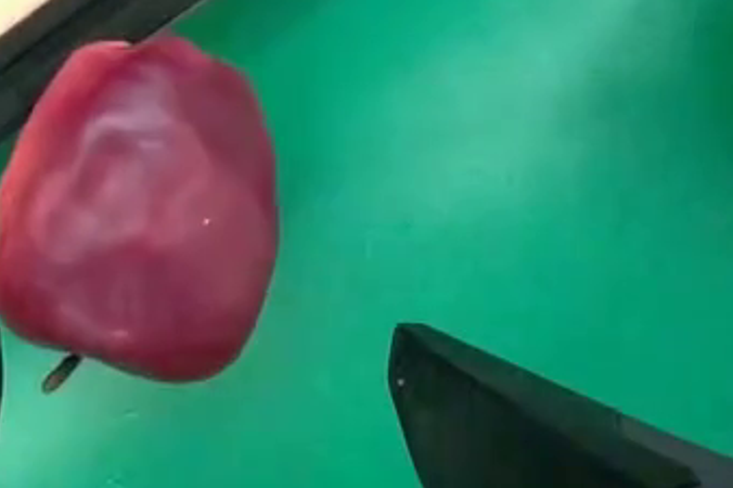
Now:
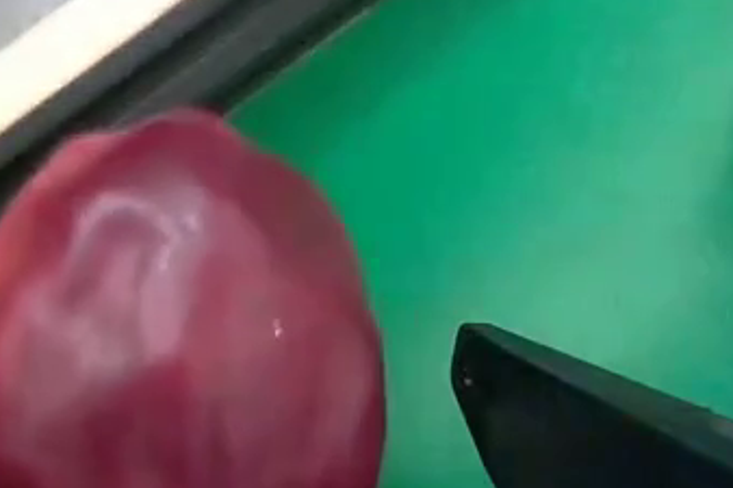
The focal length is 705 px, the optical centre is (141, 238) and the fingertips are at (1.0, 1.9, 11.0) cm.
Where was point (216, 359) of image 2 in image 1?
[166, 239]
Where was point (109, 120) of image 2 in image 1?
[100, 19]
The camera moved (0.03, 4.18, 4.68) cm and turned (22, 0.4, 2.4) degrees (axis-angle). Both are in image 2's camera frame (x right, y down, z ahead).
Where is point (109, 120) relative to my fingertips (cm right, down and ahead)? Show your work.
Match in image 1: (100, 19)
Lens distortion: small
Corrected for the turn = (100, 19) rotated by (-22, -0.4, -2.4) degrees = (94, 298)
Disparity in y = 298 − 120 = 178 px
Pixels from centre = 298 − 238 = 60 px
Depth = (focal length × move down − pixels from centre × move ahead) ÷ disparity = (705 × 4.18 − 60 × 4.68) ÷ 178 = (2946.9 − 280.8) ÷ 178 = 2666.1 ÷ 178 = 15.0 cm
Right of the camera = (x − centre x) × depth ÷ focal length = (109 − 141) × 15.0 ÷ 705 = -0.7 cm
Down from the camera = (y − centre y) × depth ÷ focal length = (120 − 238) × 15.0 ÷ 705 = -2.5 cm
From the fingertips = (right, down, depth) − fingertips = (-0.7, -2.5, 15.0) − (1.0, 1.9, 11.0) = (-1.7, -4.4, 4.0) cm
Would closing now pinch that exact spot? no
